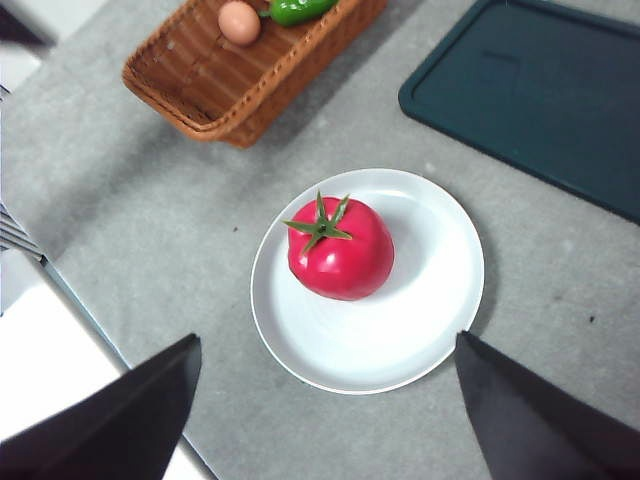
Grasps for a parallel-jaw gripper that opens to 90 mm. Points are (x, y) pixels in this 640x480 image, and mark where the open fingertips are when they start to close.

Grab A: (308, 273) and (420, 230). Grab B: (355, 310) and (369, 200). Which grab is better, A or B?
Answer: B

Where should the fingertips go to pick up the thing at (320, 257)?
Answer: [[293, 287], [388, 215]]

